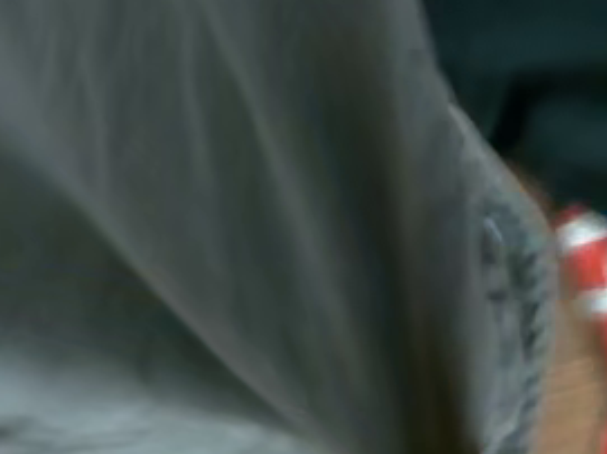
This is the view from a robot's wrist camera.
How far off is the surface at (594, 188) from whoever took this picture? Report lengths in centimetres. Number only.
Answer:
19.4
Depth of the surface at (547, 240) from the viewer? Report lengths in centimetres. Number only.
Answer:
22.2
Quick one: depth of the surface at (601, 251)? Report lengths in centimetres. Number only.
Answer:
20.6
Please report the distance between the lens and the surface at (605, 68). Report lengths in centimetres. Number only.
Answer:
18.2
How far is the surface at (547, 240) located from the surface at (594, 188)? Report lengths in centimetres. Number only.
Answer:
3.3
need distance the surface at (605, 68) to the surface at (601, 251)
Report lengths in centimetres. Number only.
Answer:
5.6
